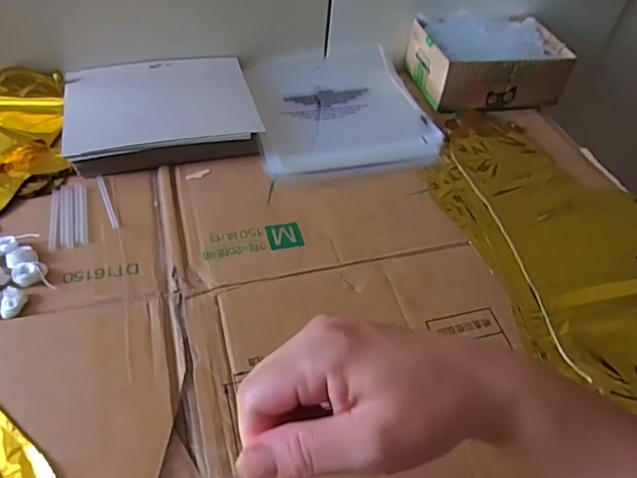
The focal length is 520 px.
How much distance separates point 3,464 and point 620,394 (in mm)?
477

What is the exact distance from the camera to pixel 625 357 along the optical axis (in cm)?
45.7

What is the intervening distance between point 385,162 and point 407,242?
0.427ft

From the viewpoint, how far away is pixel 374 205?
562 millimetres

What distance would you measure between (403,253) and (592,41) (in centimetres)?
57.4

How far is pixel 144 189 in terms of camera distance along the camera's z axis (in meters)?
0.551

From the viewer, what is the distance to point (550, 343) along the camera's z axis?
458 millimetres

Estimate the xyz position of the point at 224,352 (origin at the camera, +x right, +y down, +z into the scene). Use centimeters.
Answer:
(-7.7, 9.4, 42.5)

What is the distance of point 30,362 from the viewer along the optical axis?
0.404m

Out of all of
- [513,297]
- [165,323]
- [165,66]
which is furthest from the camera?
[165,66]

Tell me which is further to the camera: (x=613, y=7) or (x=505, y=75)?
(x=613, y=7)

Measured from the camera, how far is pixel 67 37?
704 mm

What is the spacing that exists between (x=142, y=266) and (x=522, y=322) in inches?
13.85

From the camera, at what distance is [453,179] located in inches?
23.64

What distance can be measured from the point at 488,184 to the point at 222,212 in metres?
0.301

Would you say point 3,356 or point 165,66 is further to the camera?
point 165,66

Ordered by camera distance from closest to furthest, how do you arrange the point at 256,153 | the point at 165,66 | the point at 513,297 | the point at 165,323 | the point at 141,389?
1. the point at 141,389
2. the point at 165,323
3. the point at 513,297
4. the point at 256,153
5. the point at 165,66

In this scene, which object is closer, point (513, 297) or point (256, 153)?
point (513, 297)

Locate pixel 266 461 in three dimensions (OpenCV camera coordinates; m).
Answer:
(-0.021, 0.089, 0.208)

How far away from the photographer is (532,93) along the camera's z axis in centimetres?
69.9

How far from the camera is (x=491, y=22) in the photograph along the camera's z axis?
73.0 cm

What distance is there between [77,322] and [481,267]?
370 mm

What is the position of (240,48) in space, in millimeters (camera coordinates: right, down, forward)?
(-113, -277, 750)
